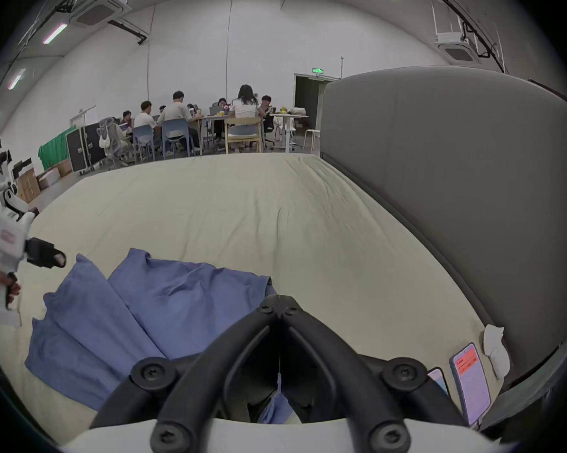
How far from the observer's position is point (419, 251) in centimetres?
39.4

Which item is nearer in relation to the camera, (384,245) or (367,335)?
(367,335)

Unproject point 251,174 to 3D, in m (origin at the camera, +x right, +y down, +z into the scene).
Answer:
(-0.139, -0.230, 0.784)

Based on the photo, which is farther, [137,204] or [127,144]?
[127,144]

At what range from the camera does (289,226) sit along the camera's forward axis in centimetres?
46.8

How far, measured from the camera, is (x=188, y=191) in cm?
61.5

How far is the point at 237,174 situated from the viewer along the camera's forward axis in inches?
30.82

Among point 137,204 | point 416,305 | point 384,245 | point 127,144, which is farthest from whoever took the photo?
point 127,144

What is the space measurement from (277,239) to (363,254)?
202 mm

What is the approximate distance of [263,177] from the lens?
759 mm

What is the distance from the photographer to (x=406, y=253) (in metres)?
0.388

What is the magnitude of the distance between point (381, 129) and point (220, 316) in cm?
70.9

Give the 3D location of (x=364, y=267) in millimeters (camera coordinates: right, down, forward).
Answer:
(171, 86, 358)

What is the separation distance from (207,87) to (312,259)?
19.678 ft

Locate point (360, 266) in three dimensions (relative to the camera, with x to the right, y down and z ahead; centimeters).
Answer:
(16.2, 8.4, 35.9)

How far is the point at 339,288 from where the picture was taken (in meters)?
0.312

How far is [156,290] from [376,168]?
0.748m

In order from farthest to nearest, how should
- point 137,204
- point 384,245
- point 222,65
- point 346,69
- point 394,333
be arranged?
point 346,69
point 222,65
point 137,204
point 384,245
point 394,333

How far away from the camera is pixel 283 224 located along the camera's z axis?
0.475 meters

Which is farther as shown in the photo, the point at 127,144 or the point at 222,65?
the point at 222,65

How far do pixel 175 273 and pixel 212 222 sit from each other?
0.645 ft

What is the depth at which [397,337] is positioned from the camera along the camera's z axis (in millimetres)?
224

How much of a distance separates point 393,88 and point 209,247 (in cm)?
72.2
